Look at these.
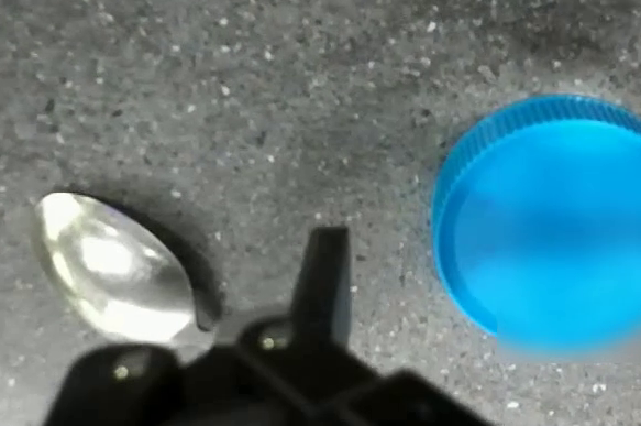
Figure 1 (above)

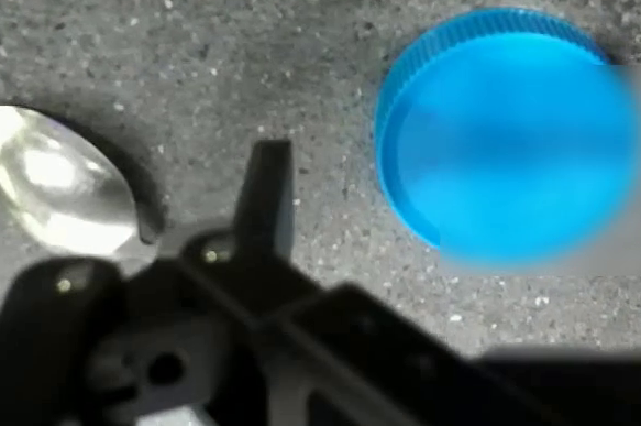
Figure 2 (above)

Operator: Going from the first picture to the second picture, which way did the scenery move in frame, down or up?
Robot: up
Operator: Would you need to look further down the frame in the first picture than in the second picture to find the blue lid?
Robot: yes
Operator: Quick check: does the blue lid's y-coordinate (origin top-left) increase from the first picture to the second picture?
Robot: no
